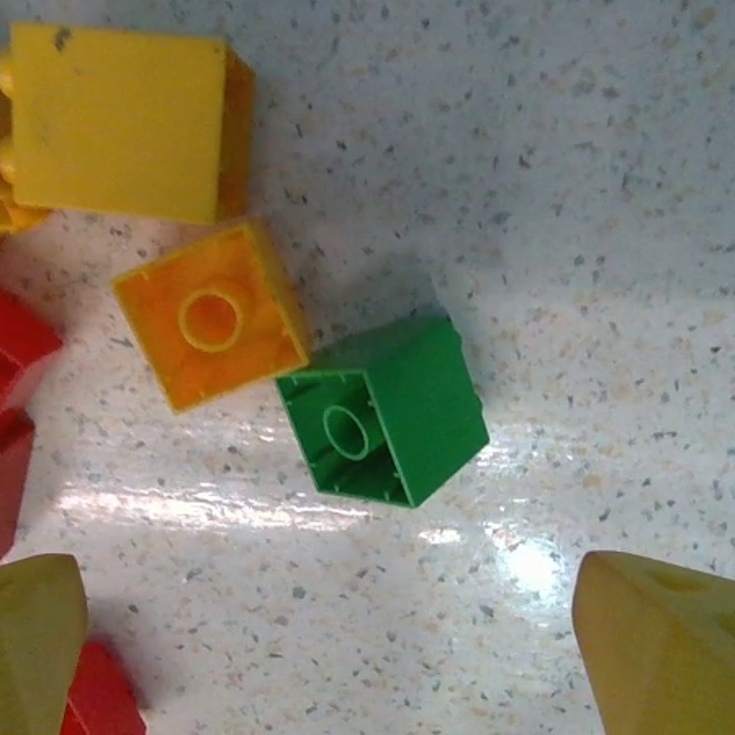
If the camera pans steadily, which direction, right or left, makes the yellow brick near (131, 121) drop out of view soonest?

Right

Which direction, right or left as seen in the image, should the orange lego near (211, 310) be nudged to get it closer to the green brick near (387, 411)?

Right

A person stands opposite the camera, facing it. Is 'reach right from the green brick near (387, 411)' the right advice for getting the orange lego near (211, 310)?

Yes

